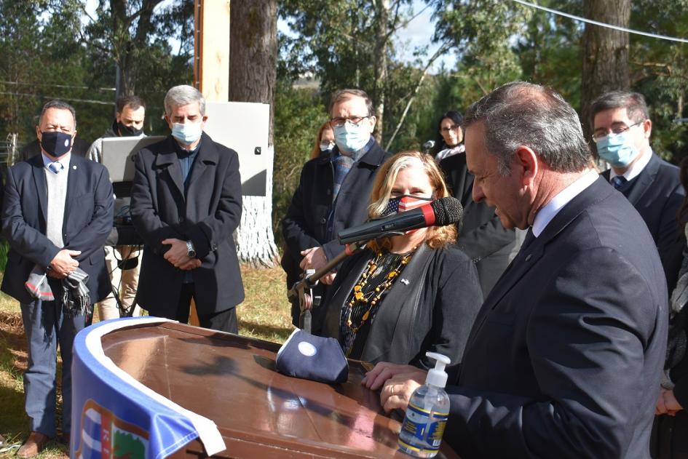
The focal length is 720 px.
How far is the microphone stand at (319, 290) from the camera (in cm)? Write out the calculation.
Edge pixels: (357, 243), (303, 328)
Real size across the view ≈ 33.1 cm
Size in the image = sqrt((357 - 303)^2 + (328 - 243)^2) = 101 px
Depth = focal length * real size / size in the image = 720 * 33.1 / 101 = 236.0 cm
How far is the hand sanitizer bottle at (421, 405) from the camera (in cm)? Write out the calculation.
Edge pixels: (443, 355), (414, 457)
Real size across the view ≈ 22.1 cm
Size in the image = sqrt((443 - 414)^2 + (457 - 355)^2) = 106 px
Depth = focal length * real size / size in the image = 720 * 22.1 / 106 = 150.1 cm
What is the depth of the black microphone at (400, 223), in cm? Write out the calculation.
Edge pixels: (339, 232), (462, 208)
Real size across the view ≈ 36.3 cm
Size in the image = sqrt((462 - 339)^2 + (232 - 208)^2) = 125 px
Depth = focal length * real size / size in the image = 720 * 36.3 / 125 = 209.1 cm
